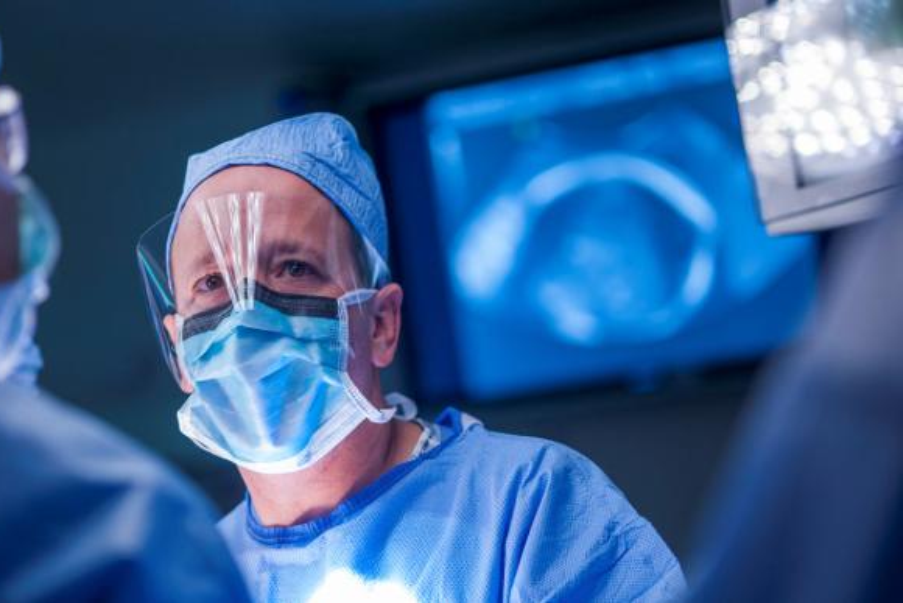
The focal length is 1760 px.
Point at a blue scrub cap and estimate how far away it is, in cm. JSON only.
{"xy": [310, 162], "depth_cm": 158.9}
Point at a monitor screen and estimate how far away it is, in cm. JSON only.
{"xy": [586, 228], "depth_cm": 264.3}
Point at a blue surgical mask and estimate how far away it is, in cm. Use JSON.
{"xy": [273, 380], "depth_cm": 150.4}
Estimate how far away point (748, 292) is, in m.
2.586
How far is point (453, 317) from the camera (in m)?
2.702
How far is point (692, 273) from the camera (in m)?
2.607
